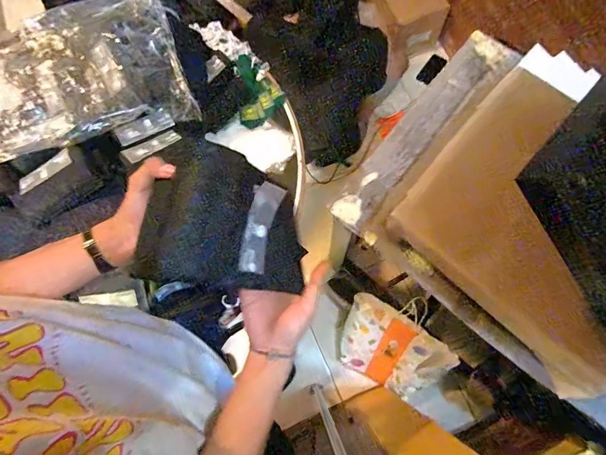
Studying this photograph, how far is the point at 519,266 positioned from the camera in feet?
2.09

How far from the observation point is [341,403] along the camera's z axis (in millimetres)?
1280

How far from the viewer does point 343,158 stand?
4.946ft

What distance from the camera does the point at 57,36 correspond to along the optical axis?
76.7cm

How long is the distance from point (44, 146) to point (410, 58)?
1.50 metres

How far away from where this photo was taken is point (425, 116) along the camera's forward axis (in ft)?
2.60

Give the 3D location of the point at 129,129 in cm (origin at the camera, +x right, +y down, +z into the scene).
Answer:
(-35.0, -19.7, 75.9)

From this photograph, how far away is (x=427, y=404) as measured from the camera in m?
1.26

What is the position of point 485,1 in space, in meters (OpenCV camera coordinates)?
(0.711, -0.880, 1.473)

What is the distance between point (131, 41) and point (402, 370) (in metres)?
1.17

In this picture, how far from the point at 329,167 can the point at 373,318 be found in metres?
0.63

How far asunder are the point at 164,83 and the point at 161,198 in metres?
0.47

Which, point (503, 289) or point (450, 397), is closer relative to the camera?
point (503, 289)

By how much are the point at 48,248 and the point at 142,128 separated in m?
0.42

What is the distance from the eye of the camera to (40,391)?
26.6cm

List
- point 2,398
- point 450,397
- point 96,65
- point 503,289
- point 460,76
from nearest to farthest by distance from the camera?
point 2,398, point 503,289, point 96,65, point 460,76, point 450,397

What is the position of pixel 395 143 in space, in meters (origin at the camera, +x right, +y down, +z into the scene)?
(0.188, -0.171, 0.769)

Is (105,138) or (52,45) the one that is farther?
(52,45)

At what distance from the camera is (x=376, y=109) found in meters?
1.57

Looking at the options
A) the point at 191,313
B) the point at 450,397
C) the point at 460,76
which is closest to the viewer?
the point at 191,313

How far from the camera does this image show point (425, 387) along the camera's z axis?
1293mm

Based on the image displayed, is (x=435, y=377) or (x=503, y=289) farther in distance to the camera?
(x=435, y=377)

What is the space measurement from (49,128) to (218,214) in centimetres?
46.3
